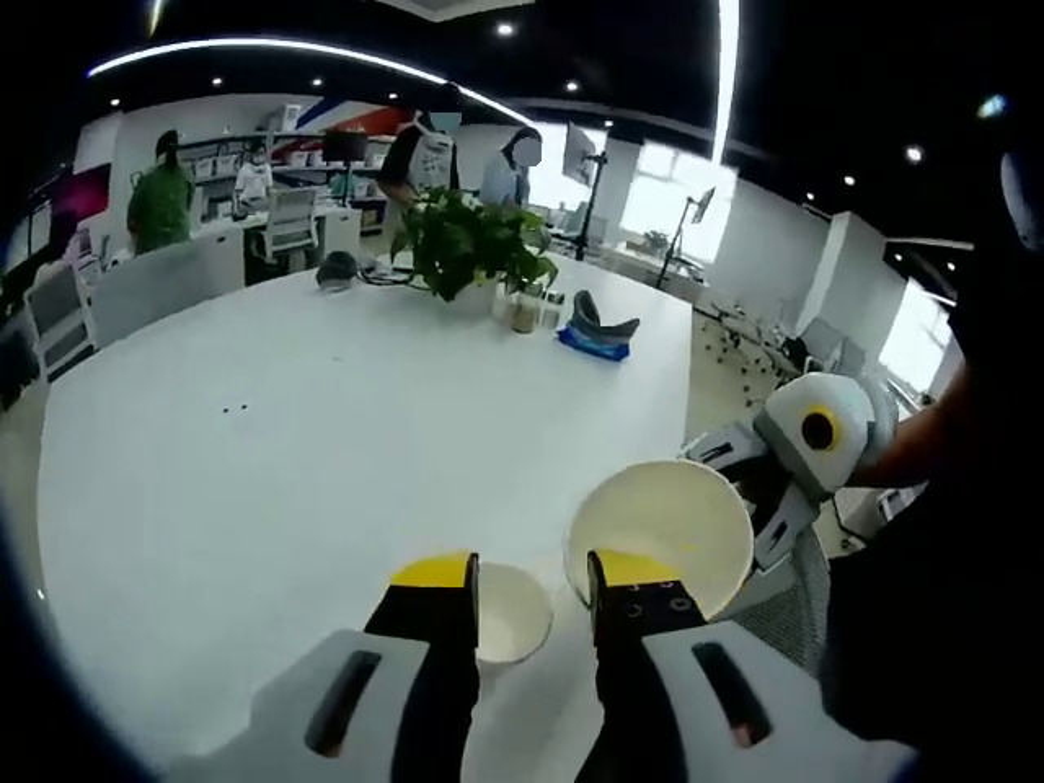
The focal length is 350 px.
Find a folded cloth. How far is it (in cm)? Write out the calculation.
Pixel: (597, 333)
Edge pixels: (572, 315), (629, 344)
Size in pixels = sqrt((629 - 572)^2 + (344 - 315)^2) = 64 px
Physical size ≈ 15.1 cm
Depth = focal length * physical size / size in pixels = 350 * 15.1 / 64 = 82.6 cm
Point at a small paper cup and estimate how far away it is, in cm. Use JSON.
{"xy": [509, 610], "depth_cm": 19.5}
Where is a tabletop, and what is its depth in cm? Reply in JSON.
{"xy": [294, 457], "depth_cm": 36.1}
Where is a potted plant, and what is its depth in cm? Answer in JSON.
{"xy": [470, 245], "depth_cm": 66.7}
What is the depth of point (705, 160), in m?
4.04
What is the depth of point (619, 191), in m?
4.89
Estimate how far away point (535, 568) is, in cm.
32.7
